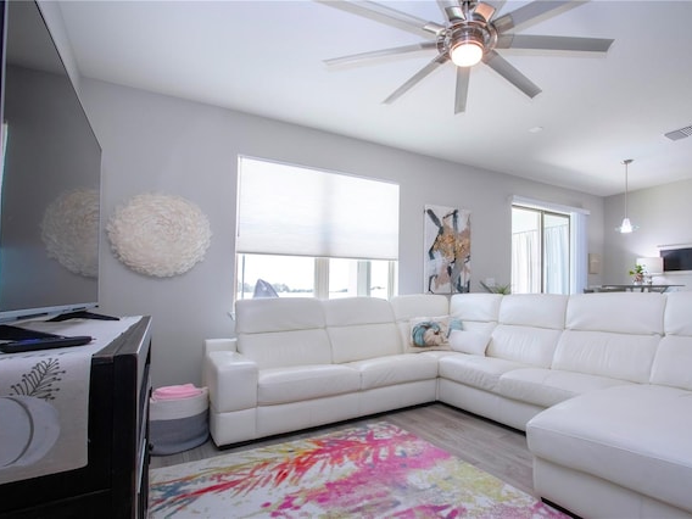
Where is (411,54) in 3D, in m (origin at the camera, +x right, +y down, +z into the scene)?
(0.35, -1.10, 1.95)

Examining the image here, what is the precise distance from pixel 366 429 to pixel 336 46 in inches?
109

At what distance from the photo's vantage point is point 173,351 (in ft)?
10.4

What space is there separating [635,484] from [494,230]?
4238 mm

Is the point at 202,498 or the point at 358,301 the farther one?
the point at 358,301

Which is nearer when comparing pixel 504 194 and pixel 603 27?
pixel 603 27

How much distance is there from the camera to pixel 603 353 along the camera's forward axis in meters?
2.72

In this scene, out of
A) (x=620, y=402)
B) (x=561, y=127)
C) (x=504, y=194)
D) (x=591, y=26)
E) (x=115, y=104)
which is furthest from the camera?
(x=504, y=194)

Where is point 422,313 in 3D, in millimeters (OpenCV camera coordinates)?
(856, 605, 4065)

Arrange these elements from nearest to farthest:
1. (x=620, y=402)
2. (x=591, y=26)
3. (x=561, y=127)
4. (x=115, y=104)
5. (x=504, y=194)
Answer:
(x=620, y=402)
(x=591, y=26)
(x=115, y=104)
(x=561, y=127)
(x=504, y=194)

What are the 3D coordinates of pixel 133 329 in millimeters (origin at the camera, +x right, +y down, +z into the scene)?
(-733, 242, 1289)

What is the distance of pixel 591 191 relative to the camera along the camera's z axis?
6366 mm

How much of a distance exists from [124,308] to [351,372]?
6.28 ft

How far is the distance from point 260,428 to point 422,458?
111 cm

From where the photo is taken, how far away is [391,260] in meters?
4.44

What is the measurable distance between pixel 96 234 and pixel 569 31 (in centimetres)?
300

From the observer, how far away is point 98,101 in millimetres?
3027

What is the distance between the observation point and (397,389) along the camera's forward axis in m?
3.14

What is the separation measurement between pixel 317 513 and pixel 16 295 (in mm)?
1560

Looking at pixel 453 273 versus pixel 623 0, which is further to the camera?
pixel 453 273

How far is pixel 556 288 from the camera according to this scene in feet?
20.4

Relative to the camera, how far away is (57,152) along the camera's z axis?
126 centimetres

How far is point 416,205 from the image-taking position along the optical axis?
183 inches
